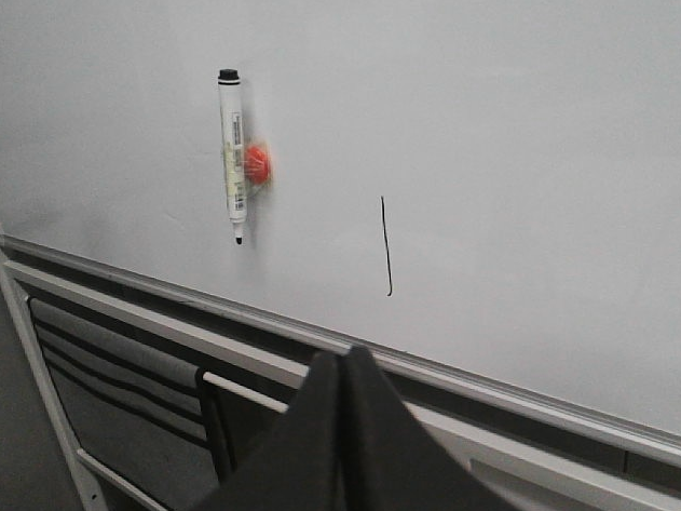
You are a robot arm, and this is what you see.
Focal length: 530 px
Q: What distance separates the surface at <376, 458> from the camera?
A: It's roughly 7.3 cm from the lens.
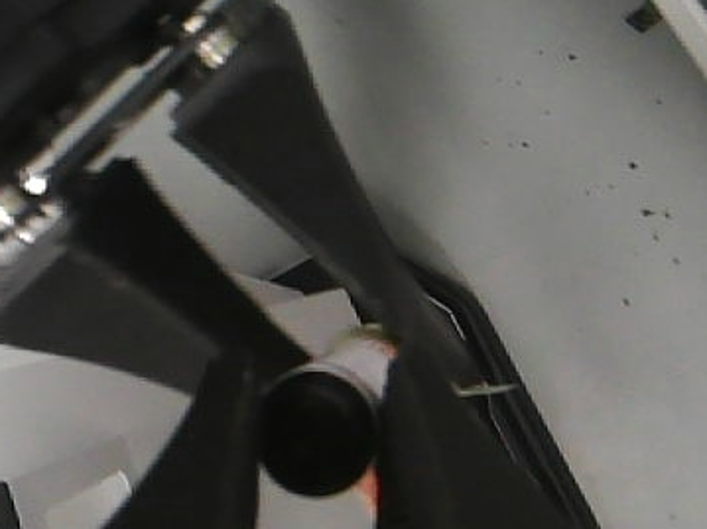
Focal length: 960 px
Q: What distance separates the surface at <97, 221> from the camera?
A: It's roughly 14.6 cm from the lens.
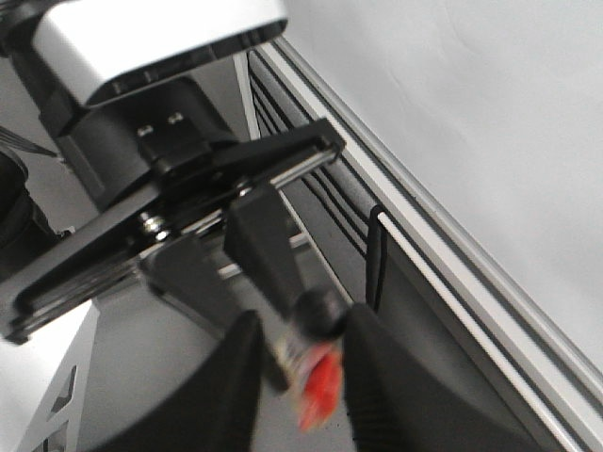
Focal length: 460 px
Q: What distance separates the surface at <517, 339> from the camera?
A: It's roughly 36.7 cm from the lens.
